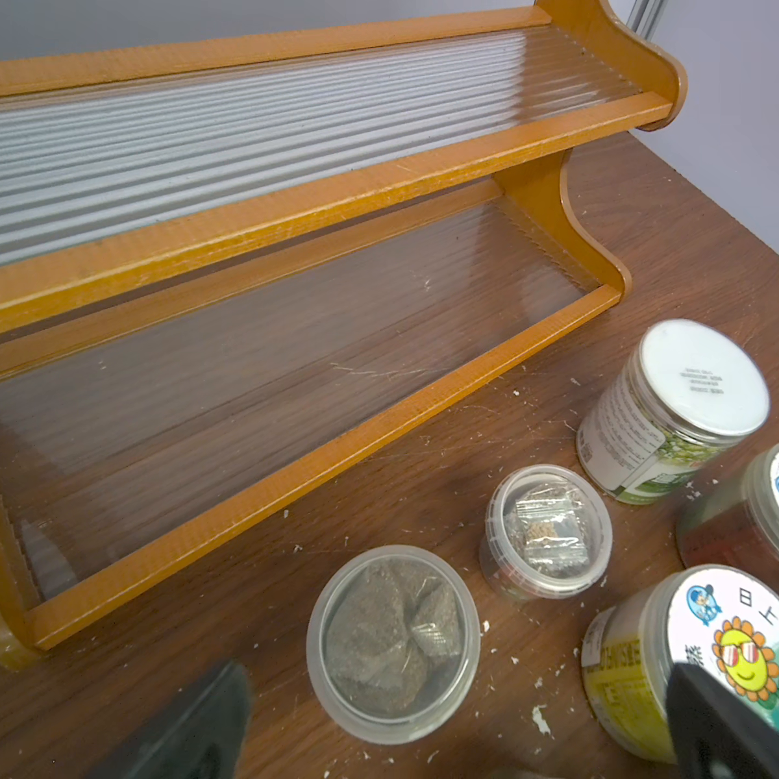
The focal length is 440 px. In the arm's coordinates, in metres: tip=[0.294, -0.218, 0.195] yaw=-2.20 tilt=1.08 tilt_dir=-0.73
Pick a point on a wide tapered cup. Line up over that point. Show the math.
Wide tapered cup: at (395, 641)
Going straight down, the gripper lands at: (402, 706)
Offset right in the picture ≈ -0.005 m
Offset up in the picture ≈ 0.024 m
Picture right, in the arm's axes = (cos(yaw), sin(yaw)) = (cos(-2.20), sin(-2.20)) = (-0.589, -0.808)
Picture up, in the arm's axes = (-sin(yaw), cos(yaw)) = (0.808, -0.589)
Move = offset right × picture right + offset up × picture up = -0.005 × (-0.589, -0.808) + 0.024 × (0.808, -0.589) = (0.022, -0.010) m
Goal = tip + move = (0.294, -0.218) + (0.022, -0.010) = (0.316, -0.228) m
Distance to move = √(0.022² + (-0.010)²) = 0.024 m
Lined up before moving (within 0.02 m)? 0.024 ≥ 0.02, so no
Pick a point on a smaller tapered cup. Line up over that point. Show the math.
Smaller tapered cup: at (544, 533)
Going straight down, the gripper lands at: (402, 706)
Offset right in the picture ≈ 0.073 m
Offset up in the picture ≈ 0.077 m
Picture right, in the arm's axes = (cos(yaw), sin(yaw)) = (cos(-2.20), sin(-2.20)) = (-0.589, -0.808)
Picture up, in the arm's axes = (-sin(yaw), cos(yaw)) = (0.808, -0.589)
Move = offset right × picture right + offset up × picture up = 0.073 × (-0.589, -0.808) + 0.077 × (0.808, -0.589) = (0.019, -0.104) m
Goal = tip + move = (0.294, -0.218) + (0.019, -0.104) = (0.313, -0.322) m
Distance to move = √(0.019² + (-0.104)²) = 0.106 m
Lined up before moving (within 0.02 m)? 0.106 ≥ 0.02, so no
